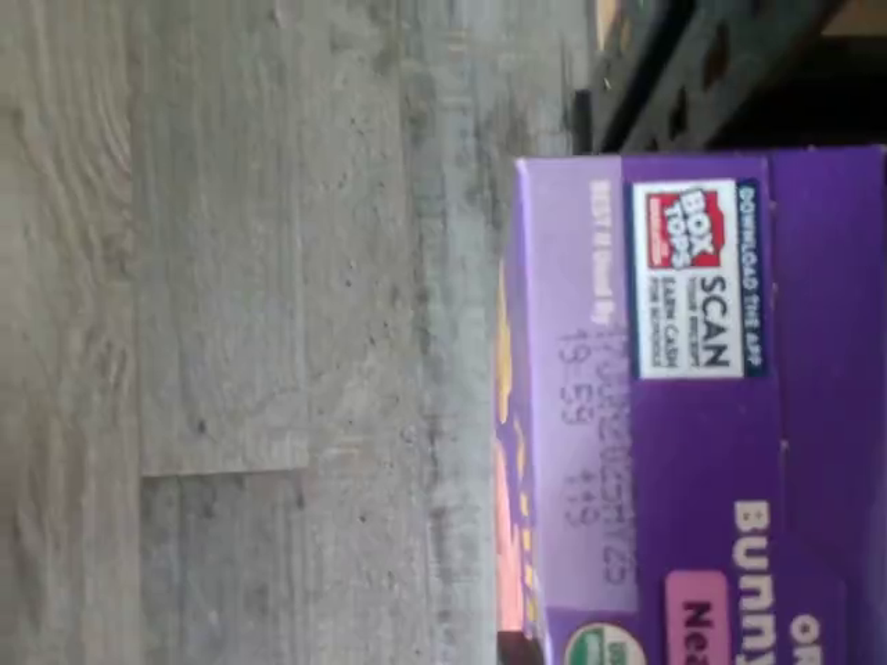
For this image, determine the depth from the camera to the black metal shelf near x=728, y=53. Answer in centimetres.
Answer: 18.4
